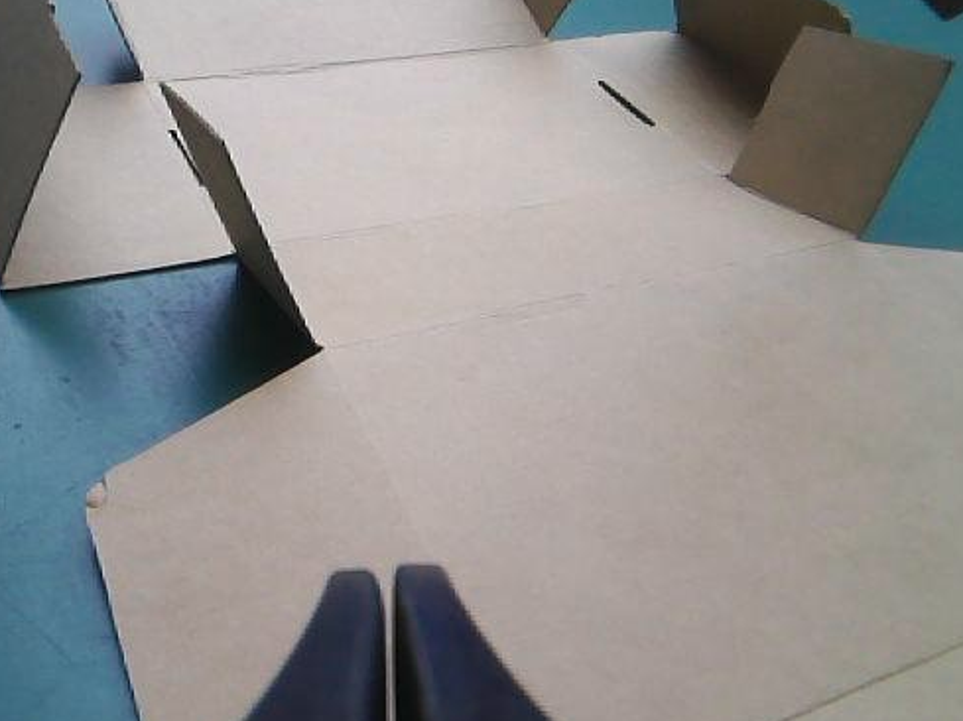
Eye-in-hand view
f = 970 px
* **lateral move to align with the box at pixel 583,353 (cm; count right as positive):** 9
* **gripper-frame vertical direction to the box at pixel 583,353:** down
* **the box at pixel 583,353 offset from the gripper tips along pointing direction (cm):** 30
